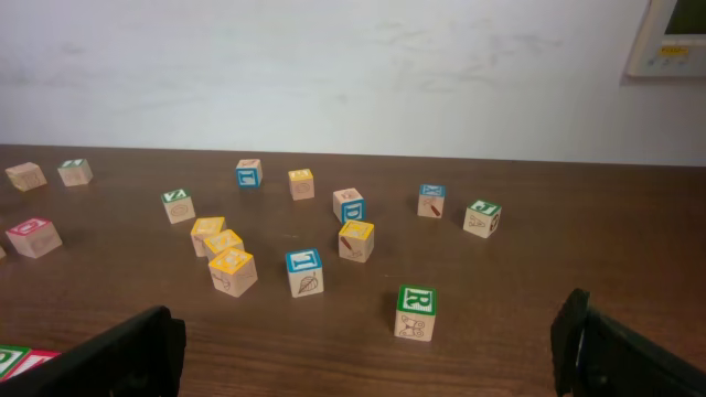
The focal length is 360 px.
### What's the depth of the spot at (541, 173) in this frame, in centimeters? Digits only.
56.3

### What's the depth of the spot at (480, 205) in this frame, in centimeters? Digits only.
41.4

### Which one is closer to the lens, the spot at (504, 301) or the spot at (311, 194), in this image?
spot at (504, 301)

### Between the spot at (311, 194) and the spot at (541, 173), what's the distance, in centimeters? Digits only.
36.2

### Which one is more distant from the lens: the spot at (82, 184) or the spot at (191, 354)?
spot at (82, 184)

